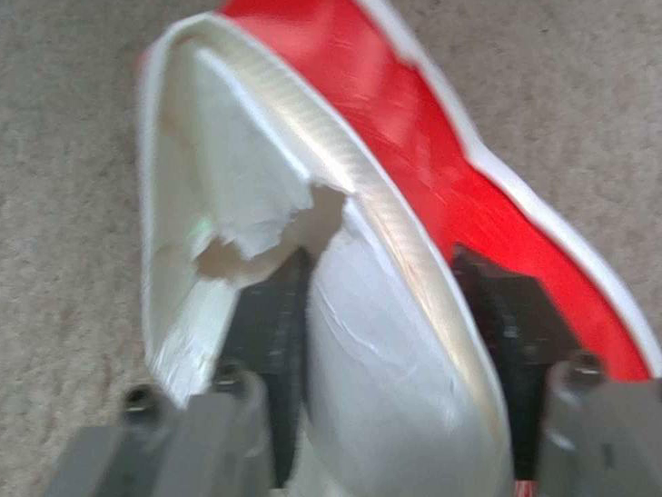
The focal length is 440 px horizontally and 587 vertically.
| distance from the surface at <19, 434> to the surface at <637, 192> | 0.214 meters |
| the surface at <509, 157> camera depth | 0.157 meters |
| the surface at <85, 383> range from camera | 0.142 meters |
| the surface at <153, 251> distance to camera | 0.134 meters |
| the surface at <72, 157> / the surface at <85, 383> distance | 0.061 meters |
